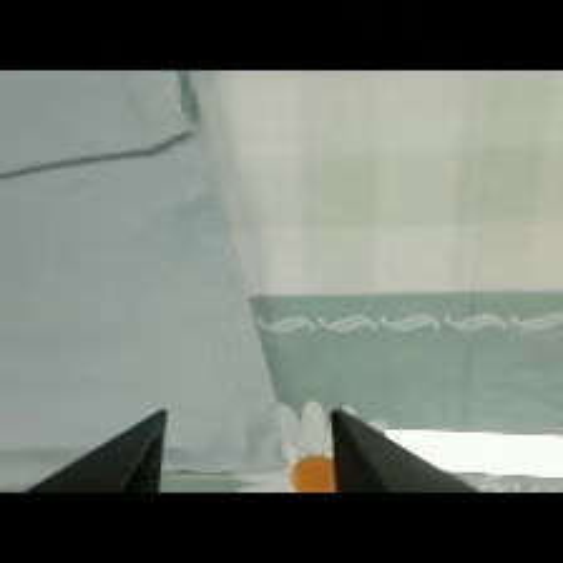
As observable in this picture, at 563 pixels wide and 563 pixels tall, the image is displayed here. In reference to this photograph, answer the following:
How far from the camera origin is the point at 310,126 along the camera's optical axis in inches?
12.18

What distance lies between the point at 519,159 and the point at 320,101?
109mm

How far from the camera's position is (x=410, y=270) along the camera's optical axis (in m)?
0.336

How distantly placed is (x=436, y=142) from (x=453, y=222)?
4.6 centimetres

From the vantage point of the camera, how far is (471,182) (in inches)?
12.25

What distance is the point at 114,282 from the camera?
360mm

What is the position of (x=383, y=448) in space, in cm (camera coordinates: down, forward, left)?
(3.8, 15.9, -3.8)

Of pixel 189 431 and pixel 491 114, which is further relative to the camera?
pixel 189 431

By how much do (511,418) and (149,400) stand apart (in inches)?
9.32

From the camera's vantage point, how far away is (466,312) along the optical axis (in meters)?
0.343

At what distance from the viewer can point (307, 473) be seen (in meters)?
0.399

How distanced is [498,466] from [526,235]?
0.159m

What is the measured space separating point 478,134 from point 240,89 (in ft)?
0.417

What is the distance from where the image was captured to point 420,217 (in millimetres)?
323

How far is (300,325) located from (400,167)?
0.110 meters

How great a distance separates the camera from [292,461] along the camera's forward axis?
1.311 feet

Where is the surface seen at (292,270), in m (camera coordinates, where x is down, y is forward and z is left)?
(-0.025, 0.344, -0.029)

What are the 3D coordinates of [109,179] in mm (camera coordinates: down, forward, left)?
(-77, 332, 78)

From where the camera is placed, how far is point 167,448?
0.408 meters
